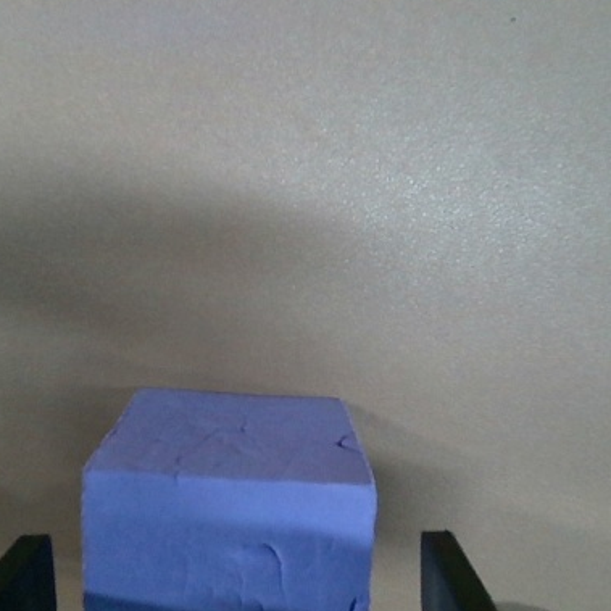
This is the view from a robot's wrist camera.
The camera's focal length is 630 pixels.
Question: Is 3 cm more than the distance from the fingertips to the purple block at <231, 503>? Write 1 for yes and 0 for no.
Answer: 0

